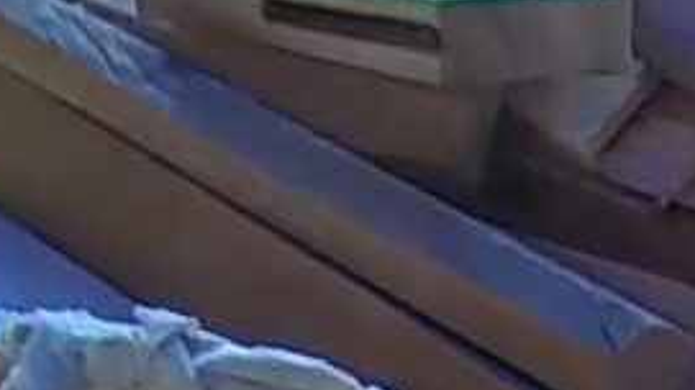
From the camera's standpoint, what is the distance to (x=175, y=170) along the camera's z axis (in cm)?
58.3

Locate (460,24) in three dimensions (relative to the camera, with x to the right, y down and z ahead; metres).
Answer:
(0.041, -0.062, 0.544)

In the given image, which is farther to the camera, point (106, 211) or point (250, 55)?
point (250, 55)

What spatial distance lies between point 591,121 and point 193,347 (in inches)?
7.82

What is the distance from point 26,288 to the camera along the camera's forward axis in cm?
58.6

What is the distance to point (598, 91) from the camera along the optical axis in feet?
1.764

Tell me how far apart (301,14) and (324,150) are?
0.075 m

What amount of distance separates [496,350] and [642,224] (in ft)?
0.328

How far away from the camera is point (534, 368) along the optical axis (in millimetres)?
461

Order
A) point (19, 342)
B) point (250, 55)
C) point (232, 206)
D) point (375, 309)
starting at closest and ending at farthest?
point (19, 342) < point (375, 309) < point (232, 206) < point (250, 55)

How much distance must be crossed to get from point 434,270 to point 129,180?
0.516 ft

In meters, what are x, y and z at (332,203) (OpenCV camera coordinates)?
(-0.006, 0.003, 0.538)

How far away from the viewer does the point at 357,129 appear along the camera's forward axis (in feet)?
2.018

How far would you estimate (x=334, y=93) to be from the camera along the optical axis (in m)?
0.615

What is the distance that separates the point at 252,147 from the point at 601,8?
0.473ft

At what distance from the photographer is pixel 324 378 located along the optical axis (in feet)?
1.292

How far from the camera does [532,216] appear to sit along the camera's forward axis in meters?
0.570

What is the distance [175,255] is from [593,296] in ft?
0.558

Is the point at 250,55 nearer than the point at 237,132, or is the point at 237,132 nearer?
the point at 237,132

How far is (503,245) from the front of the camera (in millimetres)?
502

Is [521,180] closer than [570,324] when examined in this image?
No

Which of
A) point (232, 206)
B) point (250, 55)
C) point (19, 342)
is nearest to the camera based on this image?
point (19, 342)

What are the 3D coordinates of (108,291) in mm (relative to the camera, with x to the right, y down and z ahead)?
(-91, 37, 572)
